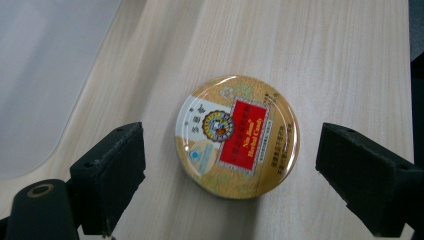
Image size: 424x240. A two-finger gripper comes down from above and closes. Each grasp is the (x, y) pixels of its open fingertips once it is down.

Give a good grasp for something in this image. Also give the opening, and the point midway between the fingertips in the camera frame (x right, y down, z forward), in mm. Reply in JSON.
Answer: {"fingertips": [[179, 96], [292, 183]], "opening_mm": 90, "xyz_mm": [14, 12, 138]}

